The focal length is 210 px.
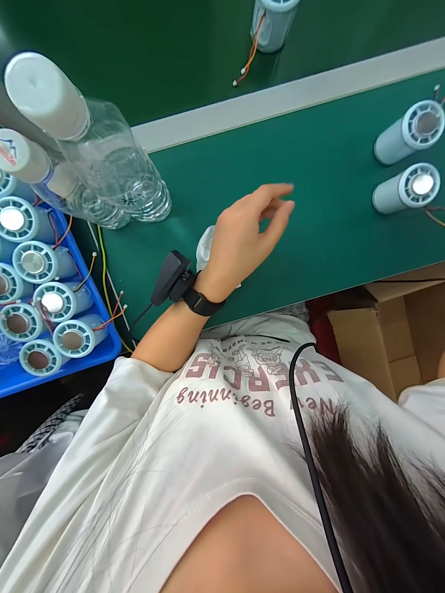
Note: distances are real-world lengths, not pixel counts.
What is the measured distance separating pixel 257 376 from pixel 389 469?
0.478ft

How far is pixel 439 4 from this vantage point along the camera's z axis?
99.0 cm

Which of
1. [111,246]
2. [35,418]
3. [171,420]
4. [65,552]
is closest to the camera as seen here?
[65,552]

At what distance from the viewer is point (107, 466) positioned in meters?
0.186

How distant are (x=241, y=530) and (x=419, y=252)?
0.567 m

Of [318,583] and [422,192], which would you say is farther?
[422,192]

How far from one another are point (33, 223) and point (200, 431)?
32.9cm

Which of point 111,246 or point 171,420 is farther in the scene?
point 111,246

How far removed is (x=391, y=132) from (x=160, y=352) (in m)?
0.476

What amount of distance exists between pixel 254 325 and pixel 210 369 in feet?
0.686

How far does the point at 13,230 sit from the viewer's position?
10.49 inches

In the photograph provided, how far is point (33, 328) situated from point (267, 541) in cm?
35.0

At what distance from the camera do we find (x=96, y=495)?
16.9 cm

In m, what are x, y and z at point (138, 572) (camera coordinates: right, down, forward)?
(-0.054, 0.175, 0.131)

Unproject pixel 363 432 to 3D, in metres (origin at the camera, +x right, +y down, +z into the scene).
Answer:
(0.124, 0.121, 0.182)

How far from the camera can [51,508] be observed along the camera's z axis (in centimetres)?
16.3

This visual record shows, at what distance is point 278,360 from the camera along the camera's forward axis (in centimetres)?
29.4

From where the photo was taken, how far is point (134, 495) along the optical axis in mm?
164

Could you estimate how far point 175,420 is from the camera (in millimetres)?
215

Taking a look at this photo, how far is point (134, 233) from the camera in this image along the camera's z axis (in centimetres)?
34.1

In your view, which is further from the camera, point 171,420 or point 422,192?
point 422,192

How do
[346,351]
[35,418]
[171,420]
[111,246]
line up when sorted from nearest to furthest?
[171,420], [111,246], [346,351], [35,418]

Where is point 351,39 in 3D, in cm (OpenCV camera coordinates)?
(77.7, -154.9, 124.0)
